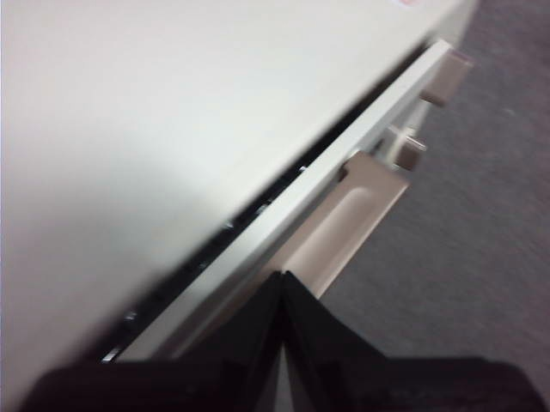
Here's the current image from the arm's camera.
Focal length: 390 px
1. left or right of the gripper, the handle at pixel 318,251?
Right
